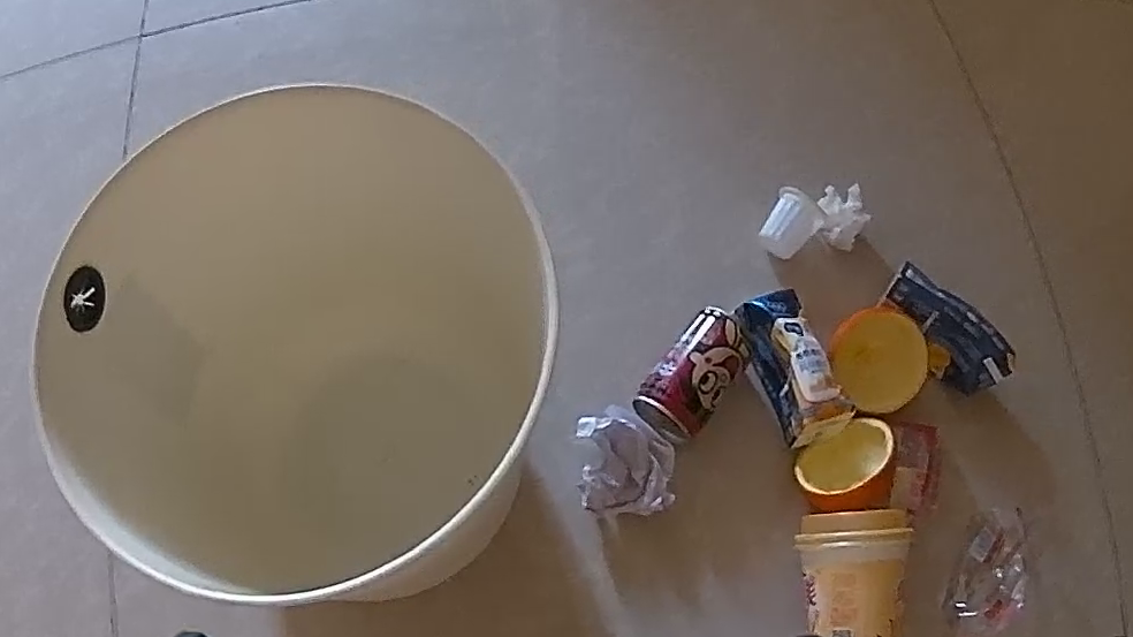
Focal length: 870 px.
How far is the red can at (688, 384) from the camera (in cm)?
58.2
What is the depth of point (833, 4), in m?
0.692
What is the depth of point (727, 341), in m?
0.562
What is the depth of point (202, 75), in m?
0.696
